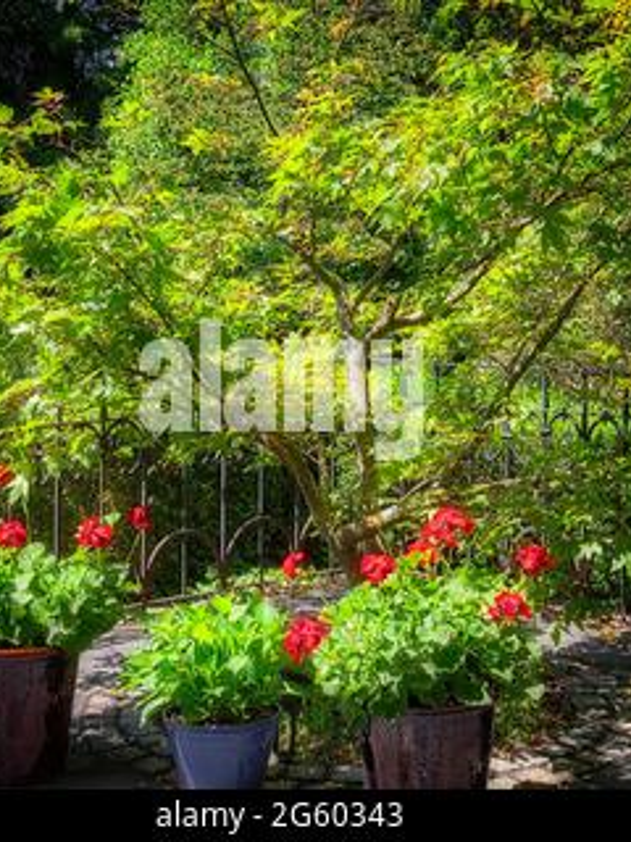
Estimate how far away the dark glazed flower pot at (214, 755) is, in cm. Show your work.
Edges: (169, 744), (276, 738)
True span ≈ 37.2 cm
Span in pixels = √((276 − 169)² + (744 − 738)²) = 107 px
Focal length ≈ 1300 px
Depth = focal length × true span ÷ span in pixels = 1300 × 37.2 ÷ 107 = 452.0 cm
